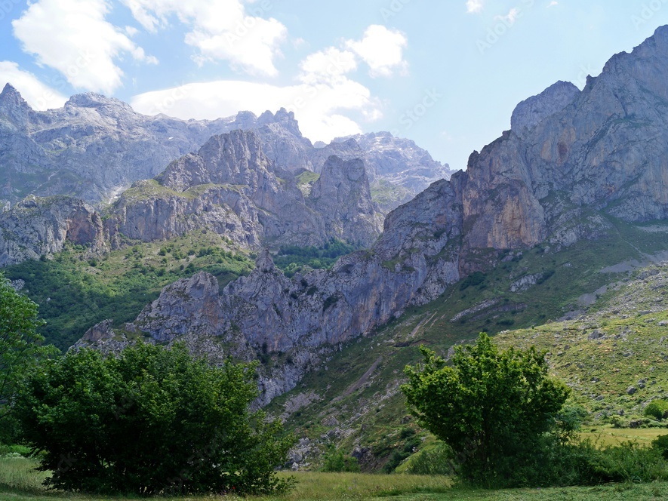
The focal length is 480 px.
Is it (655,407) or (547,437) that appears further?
(655,407)

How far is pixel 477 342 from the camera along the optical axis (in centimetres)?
3385

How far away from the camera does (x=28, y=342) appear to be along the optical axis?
30.1m

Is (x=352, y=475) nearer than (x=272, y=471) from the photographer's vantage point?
No

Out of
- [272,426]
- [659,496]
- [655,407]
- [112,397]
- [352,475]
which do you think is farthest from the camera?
[655,407]

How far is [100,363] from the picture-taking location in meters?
30.4

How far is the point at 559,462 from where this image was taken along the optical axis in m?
28.6

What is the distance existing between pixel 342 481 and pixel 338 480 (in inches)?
52.2

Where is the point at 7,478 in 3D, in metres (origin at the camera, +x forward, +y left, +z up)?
(25.35, 16.96, -11.87)

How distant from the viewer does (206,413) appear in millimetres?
27862

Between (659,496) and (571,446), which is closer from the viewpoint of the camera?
(659,496)

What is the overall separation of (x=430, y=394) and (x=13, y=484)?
22.9 m

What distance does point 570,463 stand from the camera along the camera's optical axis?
28572 mm

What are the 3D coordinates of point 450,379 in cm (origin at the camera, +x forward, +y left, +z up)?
(2931, -721, -791)

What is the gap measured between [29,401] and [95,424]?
4175 mm

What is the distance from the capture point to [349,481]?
33.8 m

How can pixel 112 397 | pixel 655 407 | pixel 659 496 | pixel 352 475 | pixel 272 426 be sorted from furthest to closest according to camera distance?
pixel 655 407 → pixel 352 475 → pixel 272 426 → pixel 112 397 → pixel 659 496

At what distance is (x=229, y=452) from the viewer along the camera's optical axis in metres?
28.9

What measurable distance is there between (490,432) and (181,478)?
18191mm

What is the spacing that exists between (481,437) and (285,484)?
1232cm

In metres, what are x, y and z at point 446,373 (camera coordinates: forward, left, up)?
(30.11, -7.12, -7.75)

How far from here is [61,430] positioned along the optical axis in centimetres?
2573

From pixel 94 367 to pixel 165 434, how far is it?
20.7 feet
